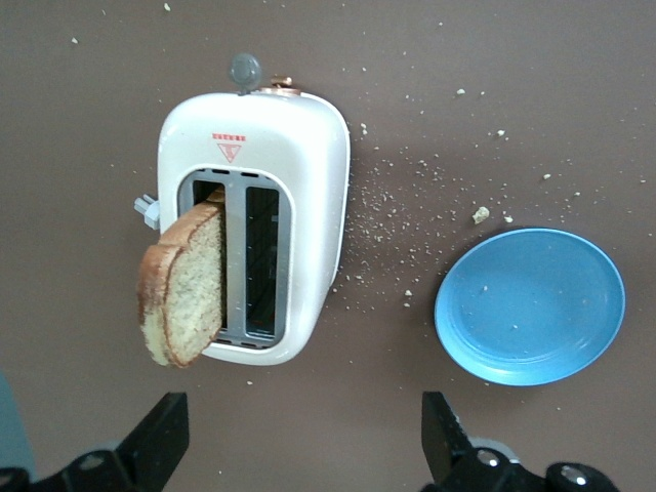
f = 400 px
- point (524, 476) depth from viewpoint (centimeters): 10.3
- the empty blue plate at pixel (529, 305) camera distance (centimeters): 45.3
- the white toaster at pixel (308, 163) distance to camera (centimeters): 27.7
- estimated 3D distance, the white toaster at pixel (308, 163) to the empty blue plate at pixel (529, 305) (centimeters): 32.5
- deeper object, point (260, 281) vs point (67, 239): point (67, 239)
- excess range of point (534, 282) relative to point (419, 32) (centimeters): 6.7
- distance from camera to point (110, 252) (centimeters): 51.0
